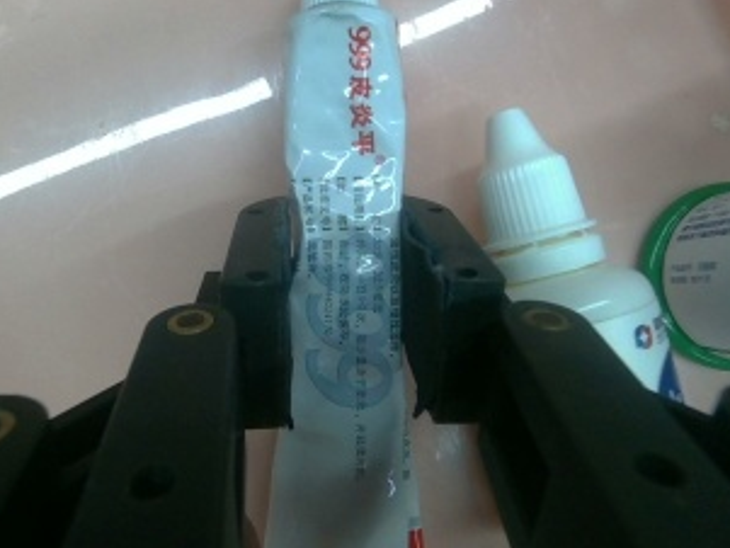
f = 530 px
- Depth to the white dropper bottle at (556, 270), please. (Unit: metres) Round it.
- 0.09 m
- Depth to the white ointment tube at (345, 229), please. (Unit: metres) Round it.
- 0.09 m
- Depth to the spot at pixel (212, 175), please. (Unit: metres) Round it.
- 0.11 m
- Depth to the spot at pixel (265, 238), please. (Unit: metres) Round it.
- 0.09 m
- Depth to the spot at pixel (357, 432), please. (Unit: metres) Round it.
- 0.09 m
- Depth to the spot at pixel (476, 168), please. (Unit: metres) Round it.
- 0.12 m
